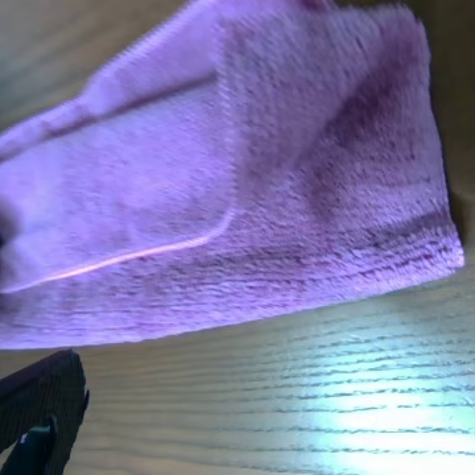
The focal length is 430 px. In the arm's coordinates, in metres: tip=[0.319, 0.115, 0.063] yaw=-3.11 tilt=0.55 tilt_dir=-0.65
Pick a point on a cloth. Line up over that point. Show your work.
Cloth: at (218, 197)
Where the gripper would land: (375, 309)
Error right in the image ≈ -0.066 m
Error up in the image ≈ 0.043 m
Image right, in the arm's axes = (cos(yaw), sin(yaw)) = (cos(-3.11), sin(-3.11)) = (-1.000, -0.032)
Image up, in the arm's axes = (-sin(yaw), cos(yaw)) = (0.032, -1.000)
Move = error right × image right + error up × image up = -0.066 × (-1.000, -0.032) + 0.043 × (0.032, -1.000) = (0.067, -0.041) m
New position = tip + move = (0.319, 0.115) + (0.067, -0.041) = (0.386, 0.074) m
Distance to move = √(0.067² + (-0.041)²) = 0.079 m
Lined up to begin with (within 0.02 m)? 0.079 ≥ 0.02, so no
